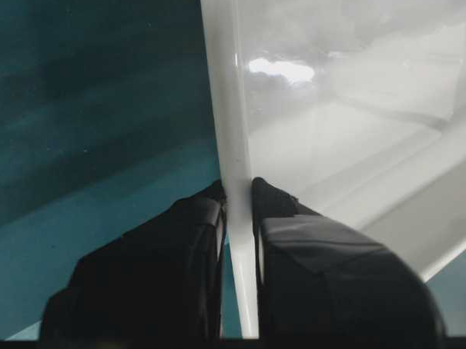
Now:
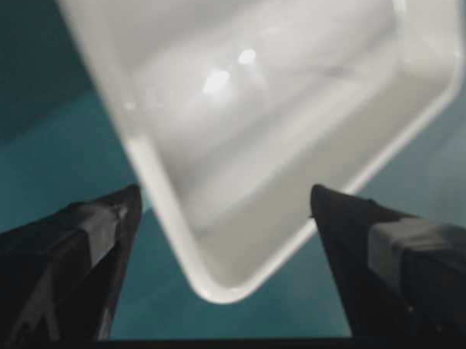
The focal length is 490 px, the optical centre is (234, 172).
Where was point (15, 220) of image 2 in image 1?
[108, 236]
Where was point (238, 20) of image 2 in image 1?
[428, 53]
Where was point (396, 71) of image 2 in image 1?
out of view
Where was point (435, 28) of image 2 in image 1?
out of view
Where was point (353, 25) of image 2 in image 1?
out of view
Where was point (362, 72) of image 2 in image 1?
out of view
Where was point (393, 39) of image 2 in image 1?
out of view
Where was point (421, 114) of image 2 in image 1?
out of view
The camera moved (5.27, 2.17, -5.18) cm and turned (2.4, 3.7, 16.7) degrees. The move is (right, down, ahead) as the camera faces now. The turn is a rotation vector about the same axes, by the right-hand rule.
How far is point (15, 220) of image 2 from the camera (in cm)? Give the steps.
Match in image 1: (108, 236)
Lens distortion: small
Without the rotation = (108, 236) rotated by (-2.4, -3.7, -16.7) degrees = (100, 297)
Parallax in x = 100 - 15 = 85 px
Pixels from centre = 100 - 234 = -134 px
Depth = (focal length · move right - pixels from centre · move ahead) / parallax = (490 · 5.27 - (-134) · (-5.18)) / 85 = (2582.3 - 694.12) / 85 = 1888.18 / 85 = 22.2 cm
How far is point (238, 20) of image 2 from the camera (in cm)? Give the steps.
Match in image 1: (428, 53)
Lens distortion: small
Without the rotation = (428, 53) rotated by (-2.4, -3.7, -16.7) degrees = (353, 32)
Parallax in x = 353 - 238 = 115 px
Pixels from centre = 353 - 234 = 119 px
Depth = (focal length · move right - pixels from centre · move ahead) / parallax = (490 · 5.27 - 119 · (-5.18)) / 115 = (2582.3 - (-616.42)) / 115 = 3198.72 / 115 = 27.8 cm
